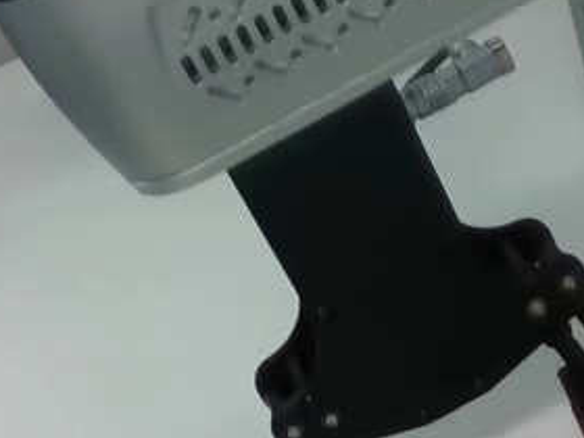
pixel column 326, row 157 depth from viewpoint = 10.5 inches
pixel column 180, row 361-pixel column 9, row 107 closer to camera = pixel column 180, row 361
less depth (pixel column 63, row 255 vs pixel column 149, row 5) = pixel column 149, row 5
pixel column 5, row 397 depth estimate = 19.0 inches
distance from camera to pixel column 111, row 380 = 18.4 inches
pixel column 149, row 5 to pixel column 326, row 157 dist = 2.8 inches
